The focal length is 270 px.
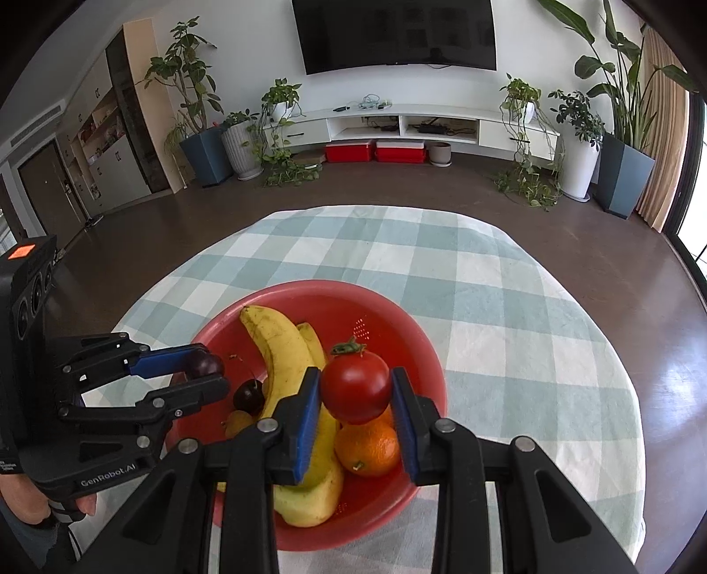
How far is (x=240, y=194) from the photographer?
179.3cm

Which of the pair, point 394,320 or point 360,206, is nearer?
point 394,320

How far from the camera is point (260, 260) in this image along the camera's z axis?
0.346 m

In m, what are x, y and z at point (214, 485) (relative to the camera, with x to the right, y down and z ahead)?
(-0.044, 0.055, 0.062)

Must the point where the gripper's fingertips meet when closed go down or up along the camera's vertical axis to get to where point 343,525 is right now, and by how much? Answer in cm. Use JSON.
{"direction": "down", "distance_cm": 7.3}

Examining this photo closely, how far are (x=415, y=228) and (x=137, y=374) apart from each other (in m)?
0.347

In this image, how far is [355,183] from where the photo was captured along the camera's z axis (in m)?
1.567

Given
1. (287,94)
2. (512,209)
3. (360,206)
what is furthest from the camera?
(287,94)

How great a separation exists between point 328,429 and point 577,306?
11.39 inches

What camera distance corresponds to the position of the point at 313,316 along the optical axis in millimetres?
225

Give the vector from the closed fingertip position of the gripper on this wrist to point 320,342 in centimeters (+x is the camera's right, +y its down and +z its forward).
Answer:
(-3.0, -0.6, 9.8)

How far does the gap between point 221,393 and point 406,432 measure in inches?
4.64

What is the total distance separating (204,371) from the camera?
143 mm

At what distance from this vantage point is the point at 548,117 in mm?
1087

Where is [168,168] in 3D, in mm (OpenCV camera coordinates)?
(-1975, -1473, 2089)

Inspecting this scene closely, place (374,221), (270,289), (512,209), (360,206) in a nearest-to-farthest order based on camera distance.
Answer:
1. (270,289)
2. (374,221)
3. (360,206)
4. (512,209)

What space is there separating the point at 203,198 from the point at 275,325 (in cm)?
234.0

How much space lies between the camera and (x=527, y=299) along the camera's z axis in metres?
0.247

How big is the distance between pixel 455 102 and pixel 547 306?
1924 millimetres

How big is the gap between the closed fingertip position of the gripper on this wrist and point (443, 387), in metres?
0.055

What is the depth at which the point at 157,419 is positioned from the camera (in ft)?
0.321

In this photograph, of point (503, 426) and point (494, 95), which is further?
point (494, 95)

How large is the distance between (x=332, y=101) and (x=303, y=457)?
7.301 feet

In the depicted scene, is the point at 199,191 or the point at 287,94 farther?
the point at 199,191

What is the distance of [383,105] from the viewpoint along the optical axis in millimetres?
1492

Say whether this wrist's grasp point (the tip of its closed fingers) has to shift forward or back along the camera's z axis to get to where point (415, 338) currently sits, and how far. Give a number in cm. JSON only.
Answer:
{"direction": "forward", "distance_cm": 4.4}

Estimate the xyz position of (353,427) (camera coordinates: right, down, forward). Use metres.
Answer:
(0.000, 0.066, 0.139)
